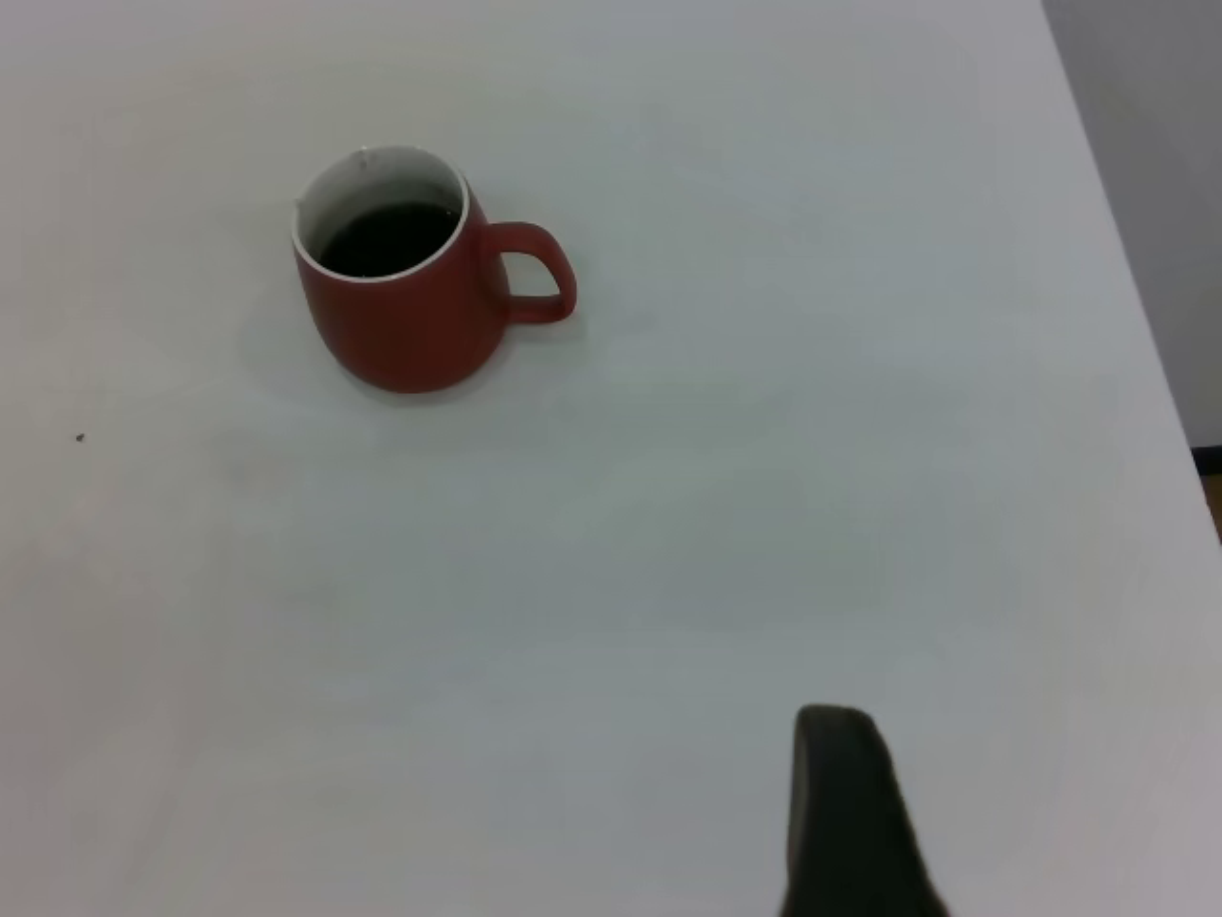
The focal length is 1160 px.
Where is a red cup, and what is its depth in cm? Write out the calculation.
Location: (417, 329)
Endpoints: (357, 151), (482, 361)
Apparent size = sqrt((482 - 357)^2 + (361 - 151)^2) = 244 px
Physical size ≈ 11.7 cm
Depth = focal length * physical size / apparent size = 1160 * 11.7 / 244 = 55.6 cm
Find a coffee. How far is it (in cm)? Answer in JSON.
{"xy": [388, 239], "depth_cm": 58.1}
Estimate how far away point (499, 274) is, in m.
0.559
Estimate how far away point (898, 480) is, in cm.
53.0
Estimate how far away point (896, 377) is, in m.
0.557
